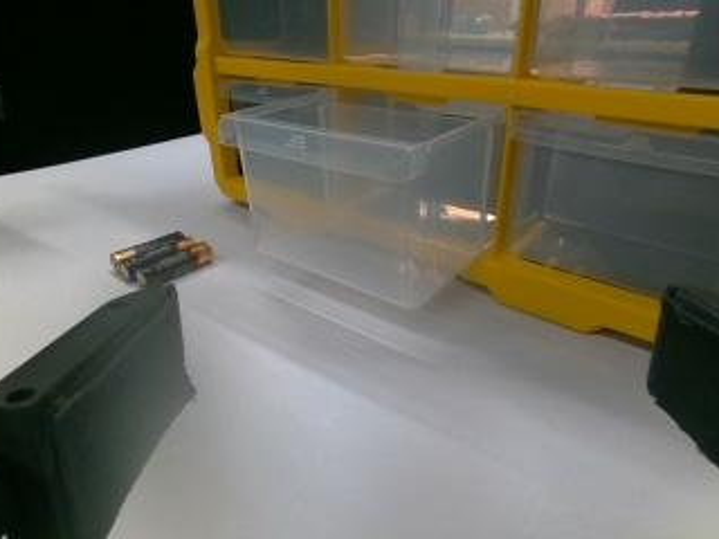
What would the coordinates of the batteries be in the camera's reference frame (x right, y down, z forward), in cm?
[-13.1, -0.8, 30.9]
